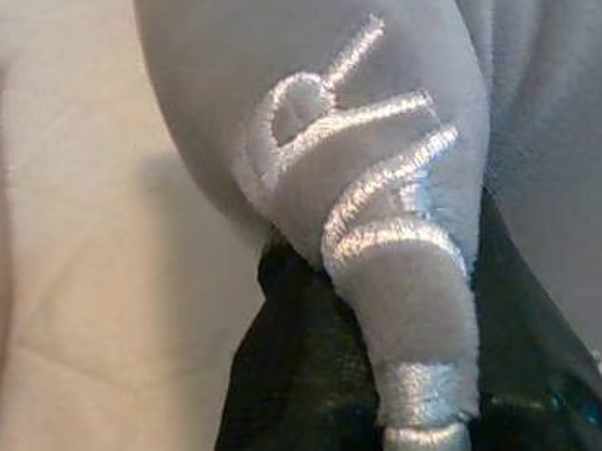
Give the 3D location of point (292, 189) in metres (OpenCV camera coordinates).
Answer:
(-0.001, -0.004, 0.069)

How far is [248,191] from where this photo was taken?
78mm

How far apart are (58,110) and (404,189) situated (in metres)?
0.467

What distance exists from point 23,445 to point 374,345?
11.19 inches

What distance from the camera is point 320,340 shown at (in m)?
0.062

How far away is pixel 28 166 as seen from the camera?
44.3 cm

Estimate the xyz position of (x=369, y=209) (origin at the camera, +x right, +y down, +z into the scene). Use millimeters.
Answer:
(6, -2, 63)

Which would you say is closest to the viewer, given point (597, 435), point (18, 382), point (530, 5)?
point (597, 435)

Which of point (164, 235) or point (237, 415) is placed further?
point (164, 235)

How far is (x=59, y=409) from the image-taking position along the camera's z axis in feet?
1.019

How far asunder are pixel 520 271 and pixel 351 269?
0.017m

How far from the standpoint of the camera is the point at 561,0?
0.104m

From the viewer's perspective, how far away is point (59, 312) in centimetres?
35.0

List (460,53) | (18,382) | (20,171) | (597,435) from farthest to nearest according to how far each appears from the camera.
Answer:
(20,171) > (18,382) > (460,53) > (597,435)

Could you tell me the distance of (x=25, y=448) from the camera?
301 mm

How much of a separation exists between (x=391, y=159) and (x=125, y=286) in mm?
311

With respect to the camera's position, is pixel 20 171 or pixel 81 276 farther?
pixel 20 171

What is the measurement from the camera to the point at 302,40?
82 millimetres

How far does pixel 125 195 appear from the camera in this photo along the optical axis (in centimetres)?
40.9

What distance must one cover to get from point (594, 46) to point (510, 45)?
0.043ft

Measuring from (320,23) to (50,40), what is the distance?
21.42 inches

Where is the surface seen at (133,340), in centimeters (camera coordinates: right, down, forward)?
(-8.0, 5.5, 33.2)

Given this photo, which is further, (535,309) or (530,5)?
(530,5)
